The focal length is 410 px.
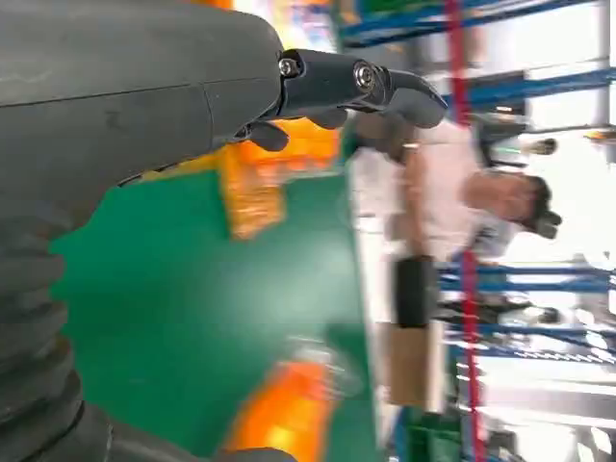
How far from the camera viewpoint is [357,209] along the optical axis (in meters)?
0.865

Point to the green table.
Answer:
(197,288)

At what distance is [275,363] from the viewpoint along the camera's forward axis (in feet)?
1.901

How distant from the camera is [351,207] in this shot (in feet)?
2.773

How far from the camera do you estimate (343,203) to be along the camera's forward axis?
809mm

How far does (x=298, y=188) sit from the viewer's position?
64.9cm

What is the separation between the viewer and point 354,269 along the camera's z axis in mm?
851

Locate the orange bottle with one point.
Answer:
(285, 408)
